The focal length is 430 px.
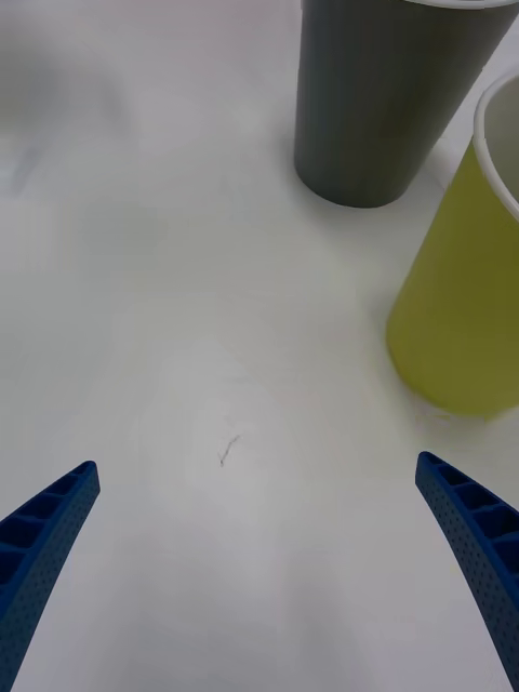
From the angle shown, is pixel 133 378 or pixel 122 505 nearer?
pixel 122 505

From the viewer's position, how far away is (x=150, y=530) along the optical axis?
1.089ft

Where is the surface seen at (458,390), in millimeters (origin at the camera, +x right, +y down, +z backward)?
(177, 36, -367)

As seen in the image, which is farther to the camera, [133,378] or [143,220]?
[143,220]

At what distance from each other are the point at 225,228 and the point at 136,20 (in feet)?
1.418

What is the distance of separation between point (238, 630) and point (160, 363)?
0.740 feet

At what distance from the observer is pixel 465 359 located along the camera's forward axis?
0.327 m

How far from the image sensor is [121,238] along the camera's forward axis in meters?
0.455

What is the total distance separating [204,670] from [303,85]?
52.9 centimetres

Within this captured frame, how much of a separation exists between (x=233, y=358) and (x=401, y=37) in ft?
0.980

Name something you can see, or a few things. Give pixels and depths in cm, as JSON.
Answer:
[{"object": "green bin", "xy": [465, 313], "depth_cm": 29.7}, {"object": "gray bin", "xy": [377, 96], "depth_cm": 38.2}]

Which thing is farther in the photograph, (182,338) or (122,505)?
(182,338)

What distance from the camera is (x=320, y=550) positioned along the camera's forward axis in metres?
0.341

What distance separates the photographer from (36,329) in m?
0.397

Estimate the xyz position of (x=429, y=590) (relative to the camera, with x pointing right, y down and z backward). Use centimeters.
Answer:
(14.0, 19.4, -33.7)

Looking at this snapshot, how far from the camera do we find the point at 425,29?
0.321m

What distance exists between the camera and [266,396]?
39.5cm

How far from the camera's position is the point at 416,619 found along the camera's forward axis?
1.073ft
